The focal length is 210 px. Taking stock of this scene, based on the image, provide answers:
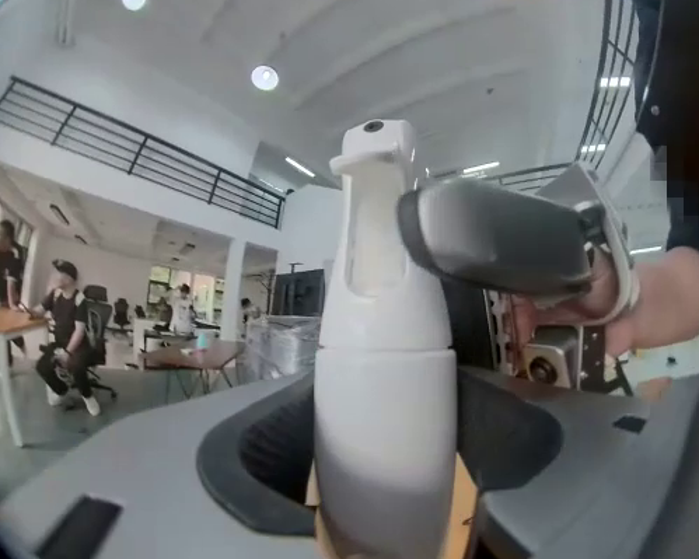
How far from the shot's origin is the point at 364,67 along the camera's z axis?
394.7cm

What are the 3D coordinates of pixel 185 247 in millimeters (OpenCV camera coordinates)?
(-4703, -828, 5342)

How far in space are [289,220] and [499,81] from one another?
6.896 metres

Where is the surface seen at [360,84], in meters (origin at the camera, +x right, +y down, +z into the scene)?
(0.133, -5.330, 4.452)

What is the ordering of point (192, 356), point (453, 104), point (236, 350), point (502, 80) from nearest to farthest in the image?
point (192, 356) → point (236, 350) → point (502, 80) → point (453, 104)

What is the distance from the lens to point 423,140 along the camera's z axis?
6.033m

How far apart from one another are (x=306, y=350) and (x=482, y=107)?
7391 mm

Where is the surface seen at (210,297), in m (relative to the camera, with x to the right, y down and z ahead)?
(-6.736, 0.953, 9.573)

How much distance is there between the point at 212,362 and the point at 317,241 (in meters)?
3.335

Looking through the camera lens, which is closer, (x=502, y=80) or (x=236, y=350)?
(x=236, y=350)

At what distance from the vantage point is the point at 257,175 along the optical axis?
730.1 centimetres

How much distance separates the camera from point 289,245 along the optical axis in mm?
5231

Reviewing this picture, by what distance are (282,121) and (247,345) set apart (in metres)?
6.689

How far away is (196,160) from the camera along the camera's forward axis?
404.8 cm

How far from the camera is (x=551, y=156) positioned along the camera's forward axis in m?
4.827

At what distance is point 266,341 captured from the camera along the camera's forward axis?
165.6 cm

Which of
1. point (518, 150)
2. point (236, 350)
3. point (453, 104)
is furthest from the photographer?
point (518, 150)

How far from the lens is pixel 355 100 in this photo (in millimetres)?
4968

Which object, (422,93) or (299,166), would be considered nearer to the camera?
(422,93)

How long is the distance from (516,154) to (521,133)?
102.9cm

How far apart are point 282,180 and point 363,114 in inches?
157.70

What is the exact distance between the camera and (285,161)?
6.702m
